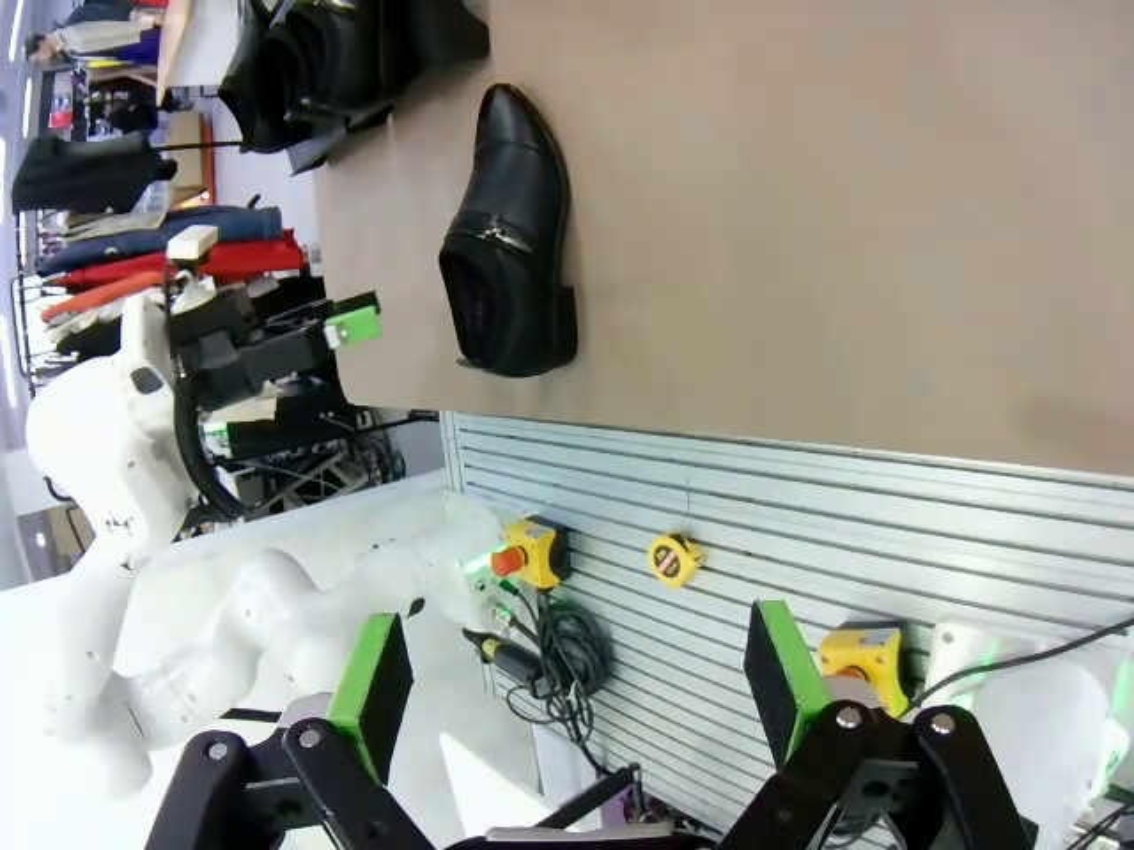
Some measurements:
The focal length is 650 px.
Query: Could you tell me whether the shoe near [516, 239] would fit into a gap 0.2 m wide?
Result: Yes.
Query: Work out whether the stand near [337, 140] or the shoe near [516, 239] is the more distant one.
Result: The stand is more distant.
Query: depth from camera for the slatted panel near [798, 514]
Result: It's about 0.601 m away.
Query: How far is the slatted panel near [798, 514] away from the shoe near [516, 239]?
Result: Around 0.368 m, point to point.
